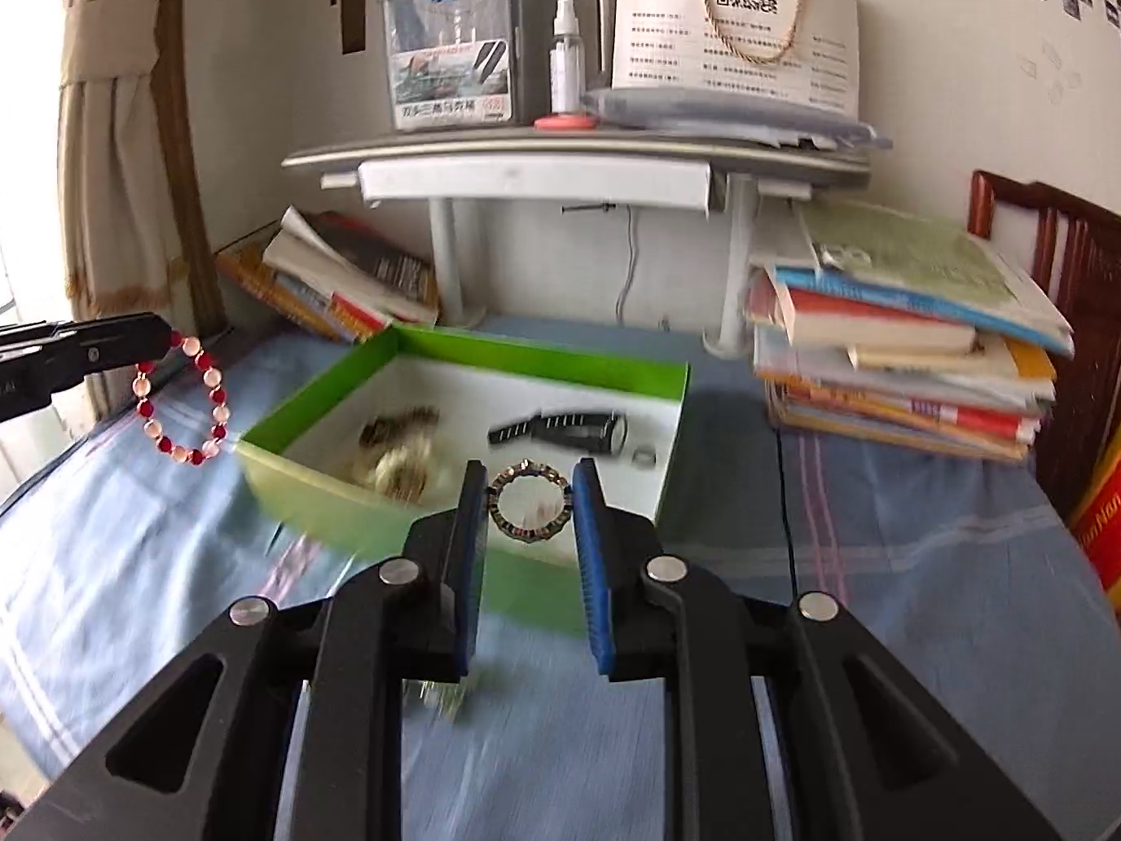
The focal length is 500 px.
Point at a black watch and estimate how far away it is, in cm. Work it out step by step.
Location: (562, 430)
Edge pixels: (488, 433), (626, 433)
Apparent size = 626 − 488 = 138 px
Actual size ≈ 11.2 cm
Distance = focal length × actual size / apparent size = 500 × 11.2 / 138 = 40.6 cm
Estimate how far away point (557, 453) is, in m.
0.397
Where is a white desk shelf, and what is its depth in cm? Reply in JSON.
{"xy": [574, 161], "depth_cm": 29.5}
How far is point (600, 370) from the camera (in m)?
0.402
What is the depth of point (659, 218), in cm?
57.3
